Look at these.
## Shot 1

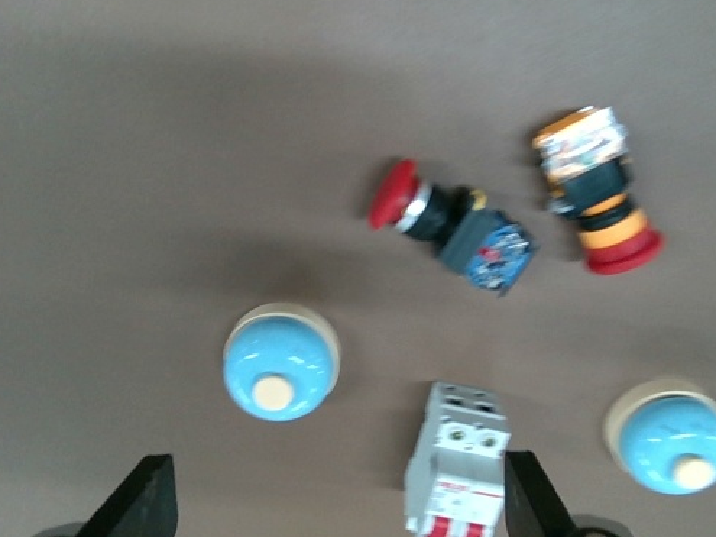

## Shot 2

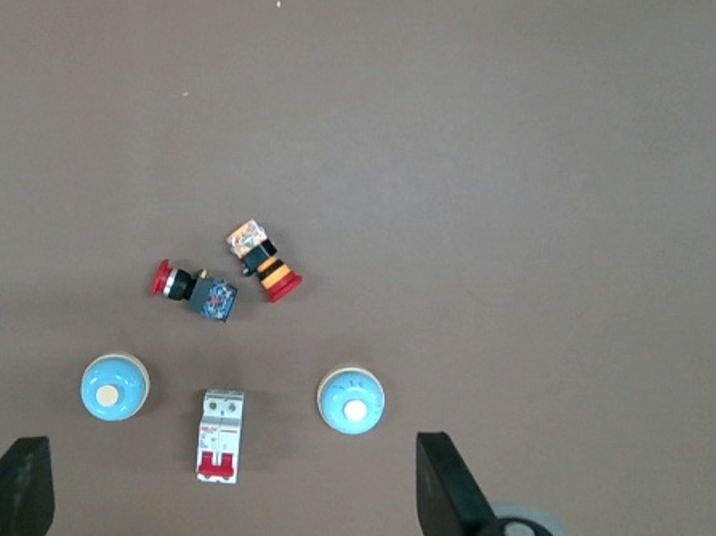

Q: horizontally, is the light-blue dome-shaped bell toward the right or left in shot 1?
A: Right
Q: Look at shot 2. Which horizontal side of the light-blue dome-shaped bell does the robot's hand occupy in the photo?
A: Right
